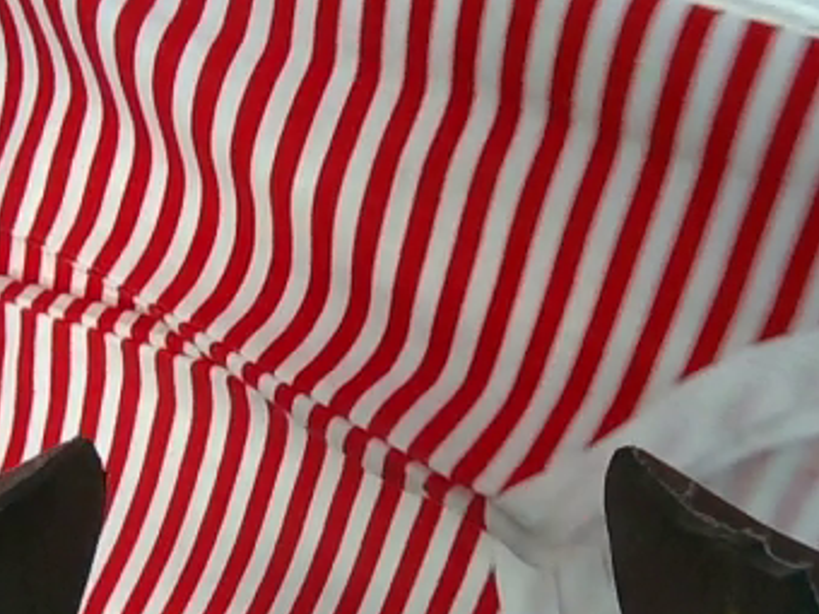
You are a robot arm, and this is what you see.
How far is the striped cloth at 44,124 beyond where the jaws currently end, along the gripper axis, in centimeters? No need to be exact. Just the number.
10
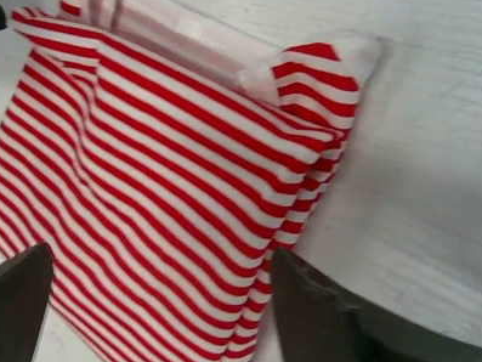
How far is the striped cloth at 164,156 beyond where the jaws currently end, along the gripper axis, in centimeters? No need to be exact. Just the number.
7
